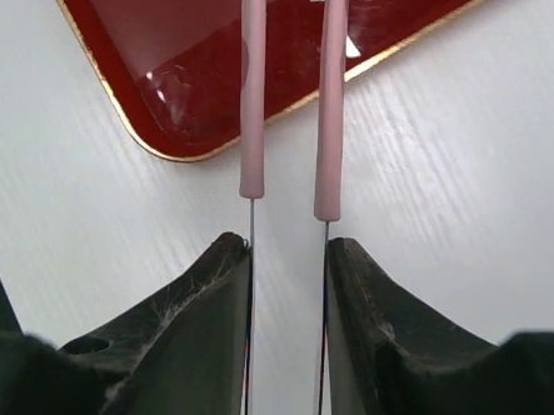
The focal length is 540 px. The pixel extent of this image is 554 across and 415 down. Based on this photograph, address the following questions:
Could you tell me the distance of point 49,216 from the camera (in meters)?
0.26

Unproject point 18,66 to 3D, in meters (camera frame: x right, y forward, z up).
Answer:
(-0.124, 0.260, 0.068)

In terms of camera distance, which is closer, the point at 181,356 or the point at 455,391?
the point at 455,391

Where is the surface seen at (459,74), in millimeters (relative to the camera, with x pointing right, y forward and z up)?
(82, 236, 60)

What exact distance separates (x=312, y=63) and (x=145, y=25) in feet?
0.26

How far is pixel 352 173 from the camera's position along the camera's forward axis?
24.4 centimetres

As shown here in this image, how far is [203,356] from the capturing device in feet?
0.25

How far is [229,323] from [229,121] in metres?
0.16

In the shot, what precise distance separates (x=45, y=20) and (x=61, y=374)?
260mm

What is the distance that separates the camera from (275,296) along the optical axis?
250 mm

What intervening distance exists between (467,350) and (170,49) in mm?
214

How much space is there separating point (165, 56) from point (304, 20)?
0.218 ft

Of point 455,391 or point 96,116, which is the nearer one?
point 455,391

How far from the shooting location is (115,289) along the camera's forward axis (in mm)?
259

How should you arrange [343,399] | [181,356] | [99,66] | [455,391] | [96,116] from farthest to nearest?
[96,116], [99,66], [343,399], [181,356], [455,391]

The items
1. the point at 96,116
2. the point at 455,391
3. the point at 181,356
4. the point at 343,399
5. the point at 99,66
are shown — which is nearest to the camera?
the point at 455,391

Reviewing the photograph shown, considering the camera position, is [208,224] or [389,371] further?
[208,224]

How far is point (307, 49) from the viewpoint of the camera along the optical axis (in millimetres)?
242

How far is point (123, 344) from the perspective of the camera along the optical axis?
75mm

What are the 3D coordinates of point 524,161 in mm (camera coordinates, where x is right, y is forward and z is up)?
(110, 235, 20)

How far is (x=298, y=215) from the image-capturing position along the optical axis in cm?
24.7

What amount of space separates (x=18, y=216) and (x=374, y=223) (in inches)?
6.67

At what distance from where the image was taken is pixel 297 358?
0.25 meters
